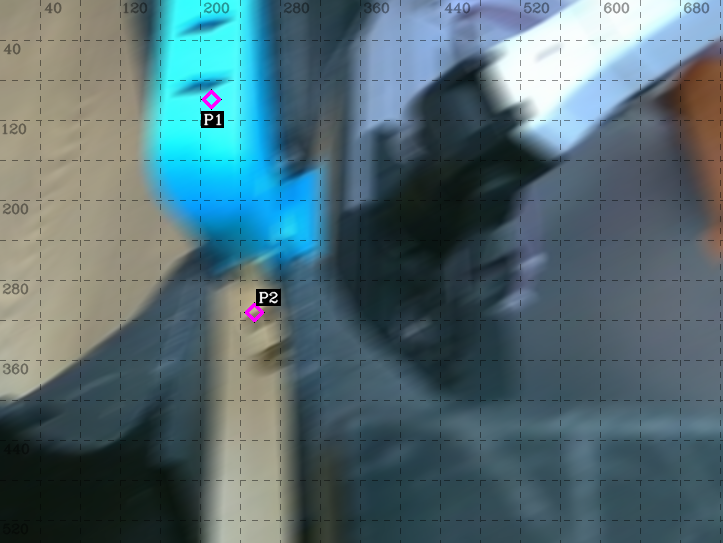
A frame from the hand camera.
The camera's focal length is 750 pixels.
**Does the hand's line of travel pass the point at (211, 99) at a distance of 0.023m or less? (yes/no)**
no

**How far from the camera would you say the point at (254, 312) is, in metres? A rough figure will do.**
In camera coordinates, the point at (254, 312) has a depth of 0.14m.

